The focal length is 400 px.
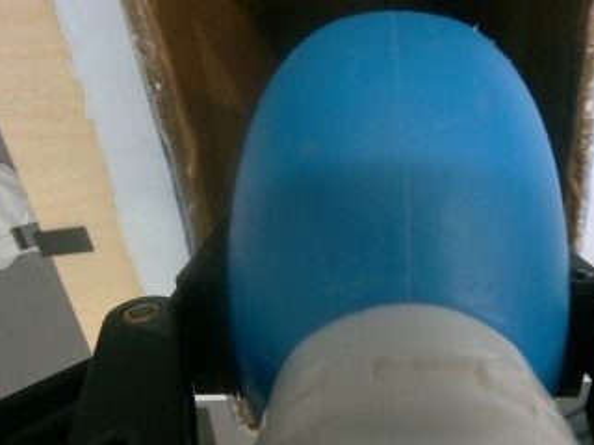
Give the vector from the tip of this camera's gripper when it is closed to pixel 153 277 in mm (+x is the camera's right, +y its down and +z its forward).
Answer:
(-126, 33, 200)

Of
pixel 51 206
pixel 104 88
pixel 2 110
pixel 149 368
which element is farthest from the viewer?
pixel 51 206

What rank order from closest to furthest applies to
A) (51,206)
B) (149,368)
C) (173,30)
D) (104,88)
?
(149,368)
(173,30)
(104,88)
(51,206)

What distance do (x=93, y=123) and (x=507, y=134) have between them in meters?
0.277

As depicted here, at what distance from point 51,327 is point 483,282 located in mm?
1377

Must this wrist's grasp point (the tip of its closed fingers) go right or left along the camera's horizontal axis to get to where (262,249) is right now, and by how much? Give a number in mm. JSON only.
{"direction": "left", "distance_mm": 26}

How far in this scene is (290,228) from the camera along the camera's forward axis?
6.8 centimetres

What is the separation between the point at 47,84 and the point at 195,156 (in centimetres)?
24.2

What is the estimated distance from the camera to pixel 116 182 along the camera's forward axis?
0.959 ft

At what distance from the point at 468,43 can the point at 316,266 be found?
1.96 inches

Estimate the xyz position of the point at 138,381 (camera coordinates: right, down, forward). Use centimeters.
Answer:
(-2.2, 2.2, 5.9)

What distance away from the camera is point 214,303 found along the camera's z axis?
0.256ft

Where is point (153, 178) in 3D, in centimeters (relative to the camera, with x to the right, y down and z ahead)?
(-9.8, -3.0, 28.6)

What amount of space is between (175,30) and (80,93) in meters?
0.219

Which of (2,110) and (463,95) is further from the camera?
(2,110)

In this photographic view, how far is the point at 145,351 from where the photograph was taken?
0.064m

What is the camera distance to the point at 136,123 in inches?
10.77

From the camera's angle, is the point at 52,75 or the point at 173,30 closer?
the point at 173,30

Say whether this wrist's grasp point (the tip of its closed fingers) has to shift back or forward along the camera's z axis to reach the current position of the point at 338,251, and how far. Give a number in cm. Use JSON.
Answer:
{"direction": "back", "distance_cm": 4.7}

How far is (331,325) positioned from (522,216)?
1.44 inches

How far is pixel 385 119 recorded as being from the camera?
0.066 metres

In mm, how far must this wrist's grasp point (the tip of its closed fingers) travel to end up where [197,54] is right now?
72

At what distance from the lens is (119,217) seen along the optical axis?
0.991 feet

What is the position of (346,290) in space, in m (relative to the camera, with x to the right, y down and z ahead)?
(0.008, 0.011, 0.064)

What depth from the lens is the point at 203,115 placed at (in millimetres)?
115

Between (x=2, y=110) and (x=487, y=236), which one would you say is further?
(x=2, y=110)

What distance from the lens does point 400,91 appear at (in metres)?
0.068
